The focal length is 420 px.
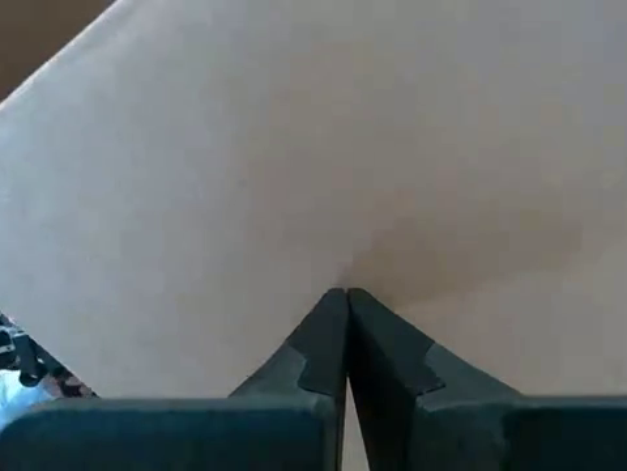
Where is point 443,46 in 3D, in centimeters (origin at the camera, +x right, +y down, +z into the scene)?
(3.4, -5.0, 11.1)

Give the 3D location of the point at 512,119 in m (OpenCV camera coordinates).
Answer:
(0.053, -0.031, 0.113)

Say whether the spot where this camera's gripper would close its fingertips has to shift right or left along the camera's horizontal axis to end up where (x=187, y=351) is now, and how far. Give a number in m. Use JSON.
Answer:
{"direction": "left", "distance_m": 0.050}

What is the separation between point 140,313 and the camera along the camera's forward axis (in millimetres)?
138

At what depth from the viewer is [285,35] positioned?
115 mm

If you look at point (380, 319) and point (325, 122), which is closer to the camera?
point (380, 319)

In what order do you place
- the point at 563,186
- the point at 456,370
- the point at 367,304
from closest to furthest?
the point at 456,370 → the point at 367,304 → the point at 563,186

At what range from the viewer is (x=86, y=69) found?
0.122 meters

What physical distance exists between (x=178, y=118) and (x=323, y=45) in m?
0.046

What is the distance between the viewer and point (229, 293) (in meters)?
0.132

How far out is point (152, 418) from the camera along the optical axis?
34mm

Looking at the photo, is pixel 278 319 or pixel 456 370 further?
pixel 278 319

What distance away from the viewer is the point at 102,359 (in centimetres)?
14.2

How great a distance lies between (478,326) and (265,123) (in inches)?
3.34

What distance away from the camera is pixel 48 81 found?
123 mm

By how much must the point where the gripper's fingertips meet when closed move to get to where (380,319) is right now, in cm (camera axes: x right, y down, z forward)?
(0.4, -0.2, -2.5)

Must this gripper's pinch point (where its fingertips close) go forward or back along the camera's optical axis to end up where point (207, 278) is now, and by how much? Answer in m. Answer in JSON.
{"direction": "forward", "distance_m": 0.024}

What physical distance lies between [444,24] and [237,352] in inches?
4.42

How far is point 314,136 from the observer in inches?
4.74

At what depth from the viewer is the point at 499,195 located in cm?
11.7

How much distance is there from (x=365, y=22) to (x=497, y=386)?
0.094 metres

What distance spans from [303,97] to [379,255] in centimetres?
5.0

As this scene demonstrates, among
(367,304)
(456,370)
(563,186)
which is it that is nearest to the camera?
(456,370)

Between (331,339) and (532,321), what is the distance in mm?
78

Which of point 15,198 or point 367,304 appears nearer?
point 367,304

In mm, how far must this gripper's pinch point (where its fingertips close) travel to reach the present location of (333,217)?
28

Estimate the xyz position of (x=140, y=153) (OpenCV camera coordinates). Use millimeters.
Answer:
(-52, -24, 126)
